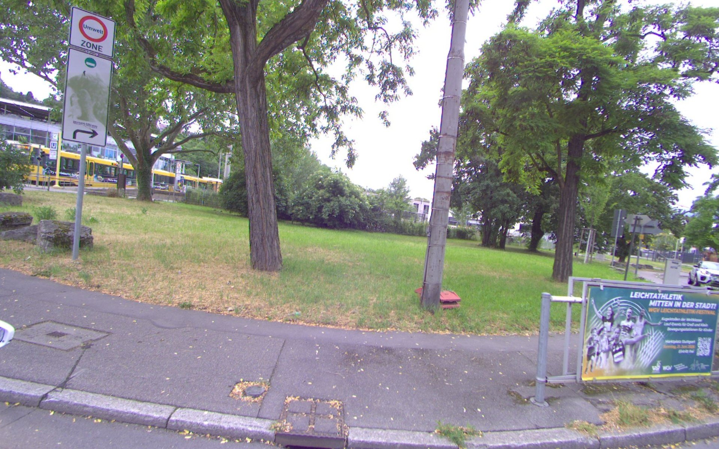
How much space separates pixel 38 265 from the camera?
18.7 feet

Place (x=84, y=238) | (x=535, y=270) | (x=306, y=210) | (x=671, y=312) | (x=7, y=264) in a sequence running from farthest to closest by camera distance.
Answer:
1. (x=306, y=210)
2. (x=535, y=270)
3. (x=84, y=238)
4. (x=7, y=264)
5. (x=671, y=312)

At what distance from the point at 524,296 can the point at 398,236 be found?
19.4 m

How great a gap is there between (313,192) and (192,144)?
8.64 metres

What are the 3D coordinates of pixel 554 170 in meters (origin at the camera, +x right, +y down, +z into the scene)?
(6.00, -1.91, 11.45)

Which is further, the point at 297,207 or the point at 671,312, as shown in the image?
the point at 297,207

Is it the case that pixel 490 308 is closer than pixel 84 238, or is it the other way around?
pixel 490 308

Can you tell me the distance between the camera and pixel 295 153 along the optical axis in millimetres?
26133

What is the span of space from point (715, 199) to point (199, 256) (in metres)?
64.6

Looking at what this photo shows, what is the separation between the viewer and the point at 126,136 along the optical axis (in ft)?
74.3

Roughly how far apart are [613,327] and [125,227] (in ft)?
39.5

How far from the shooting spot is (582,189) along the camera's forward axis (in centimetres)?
1084

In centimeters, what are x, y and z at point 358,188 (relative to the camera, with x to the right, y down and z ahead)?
(-22, -313, 2616)

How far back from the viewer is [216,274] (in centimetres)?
651

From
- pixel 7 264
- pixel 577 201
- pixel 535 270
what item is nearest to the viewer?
pixel 7 264

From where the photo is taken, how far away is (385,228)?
29624 millimetres

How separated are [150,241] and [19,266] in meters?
3.07

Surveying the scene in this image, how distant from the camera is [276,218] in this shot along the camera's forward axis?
7116 mm

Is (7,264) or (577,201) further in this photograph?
(577,201)

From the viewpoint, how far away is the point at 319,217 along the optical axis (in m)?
24.8

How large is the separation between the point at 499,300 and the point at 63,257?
7.74 meters

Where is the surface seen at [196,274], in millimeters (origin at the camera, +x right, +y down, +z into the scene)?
(-2863, 664, 6402)

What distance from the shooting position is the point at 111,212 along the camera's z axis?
1517 centimetres
